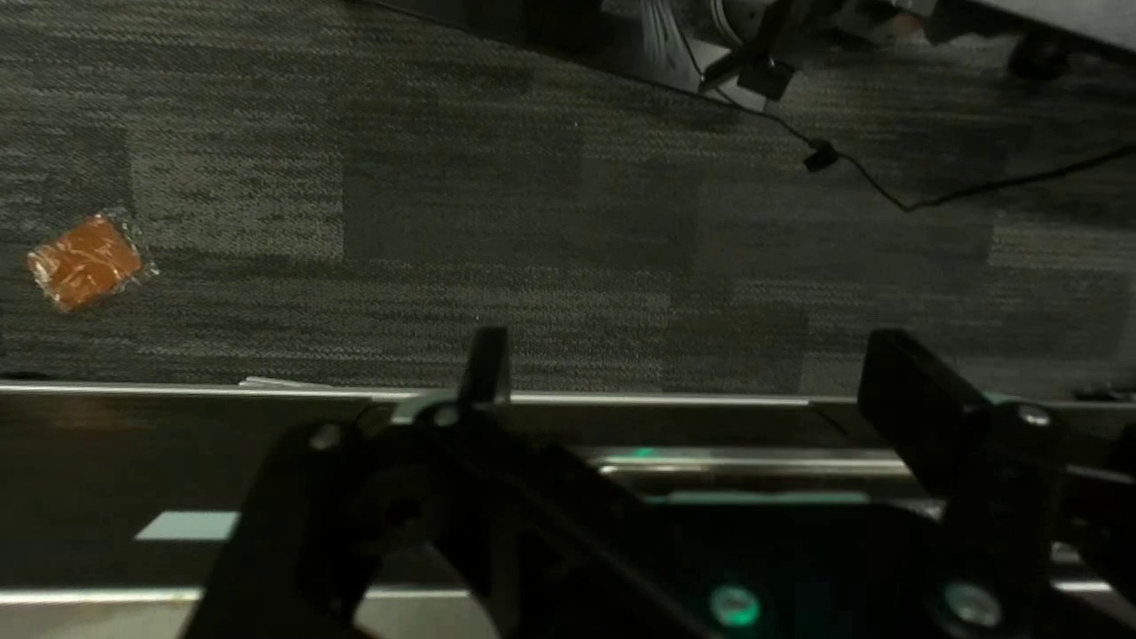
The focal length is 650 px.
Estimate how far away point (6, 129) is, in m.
0.841
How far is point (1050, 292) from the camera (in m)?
0.938
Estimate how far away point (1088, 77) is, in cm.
87.6
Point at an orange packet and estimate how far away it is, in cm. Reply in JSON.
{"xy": [86, 262], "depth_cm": 87.9}
